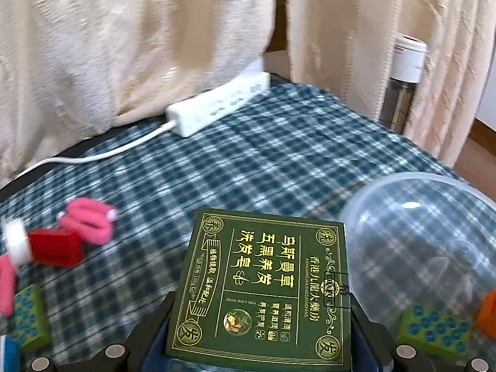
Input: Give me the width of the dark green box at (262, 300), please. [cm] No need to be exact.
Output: 6 centimetres
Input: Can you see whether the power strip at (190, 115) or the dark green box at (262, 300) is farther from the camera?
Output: the power strip
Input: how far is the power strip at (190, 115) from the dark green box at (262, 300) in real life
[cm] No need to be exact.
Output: 32 centimetres
